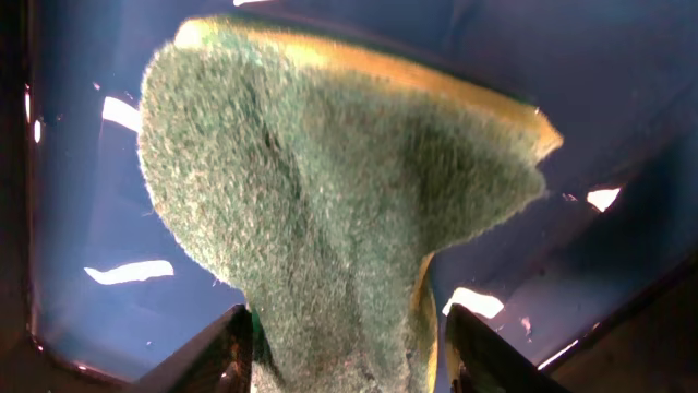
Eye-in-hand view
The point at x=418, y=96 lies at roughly 6 cm from the camera.
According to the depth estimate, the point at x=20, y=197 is 10 cm from the camera.
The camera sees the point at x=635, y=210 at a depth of 9 cm.
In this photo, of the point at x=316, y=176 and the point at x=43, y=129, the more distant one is the point at x=43, y=129.
